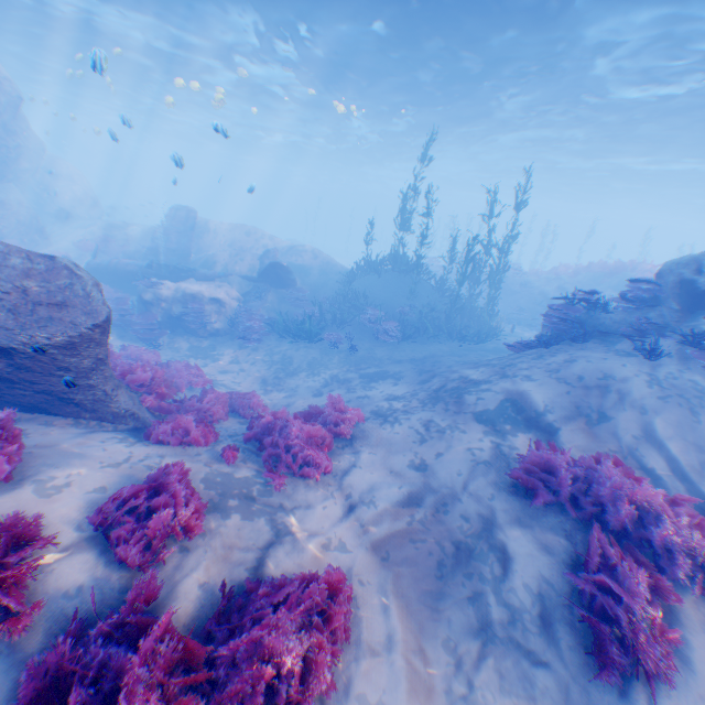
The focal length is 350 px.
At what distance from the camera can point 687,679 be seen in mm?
3727

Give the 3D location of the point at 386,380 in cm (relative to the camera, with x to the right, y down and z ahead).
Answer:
(112, 94, 1176)

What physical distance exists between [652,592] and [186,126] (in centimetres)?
5303

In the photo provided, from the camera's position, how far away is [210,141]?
49000mm

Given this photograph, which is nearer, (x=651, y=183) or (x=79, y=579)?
(x=79, y=579)

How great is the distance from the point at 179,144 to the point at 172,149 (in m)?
7.31

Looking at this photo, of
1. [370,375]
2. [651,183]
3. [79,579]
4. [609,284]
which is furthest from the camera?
[651,183]

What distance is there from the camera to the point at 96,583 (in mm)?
3428

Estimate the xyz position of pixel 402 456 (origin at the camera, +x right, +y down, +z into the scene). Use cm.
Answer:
(98, 203, 689)

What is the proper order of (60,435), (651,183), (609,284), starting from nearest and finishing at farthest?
(60,435) → (609,284) → (651,183)

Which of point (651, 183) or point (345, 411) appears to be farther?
point (651, 183)

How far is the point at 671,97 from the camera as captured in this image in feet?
60.0

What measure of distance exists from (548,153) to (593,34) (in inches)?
761

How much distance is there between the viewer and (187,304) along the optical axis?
49.0ft

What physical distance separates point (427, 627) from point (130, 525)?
3.54 meters

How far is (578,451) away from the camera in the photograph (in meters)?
6.40

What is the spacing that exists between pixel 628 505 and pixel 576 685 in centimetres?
238

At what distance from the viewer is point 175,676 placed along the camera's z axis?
9.59ft

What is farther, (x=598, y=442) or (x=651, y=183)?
(x=651, y=183)

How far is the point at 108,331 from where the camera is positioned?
21.6 ft

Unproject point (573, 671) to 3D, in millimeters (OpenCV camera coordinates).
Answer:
(2385, 3444, 3807)

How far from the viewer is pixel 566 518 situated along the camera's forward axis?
16.8 ft

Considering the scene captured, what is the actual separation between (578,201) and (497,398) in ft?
195
